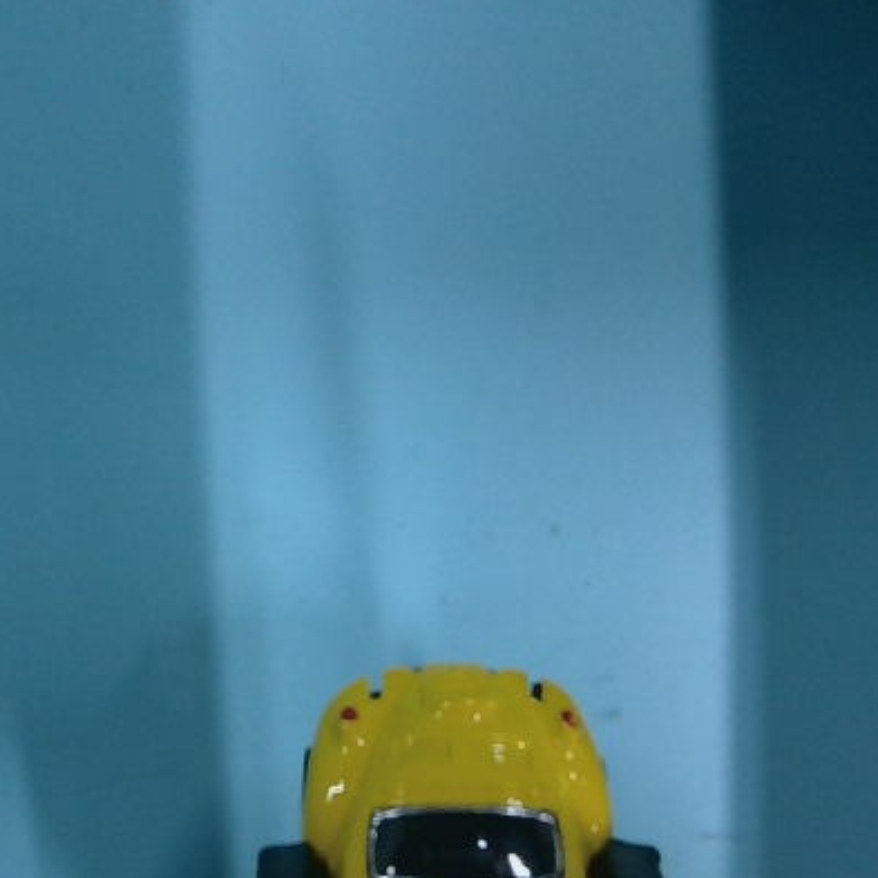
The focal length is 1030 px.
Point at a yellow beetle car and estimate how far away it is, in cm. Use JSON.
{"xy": [454, 787], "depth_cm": 14.1}
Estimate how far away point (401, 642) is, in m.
0.194
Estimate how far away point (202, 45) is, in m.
0.180
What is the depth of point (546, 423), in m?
0.192
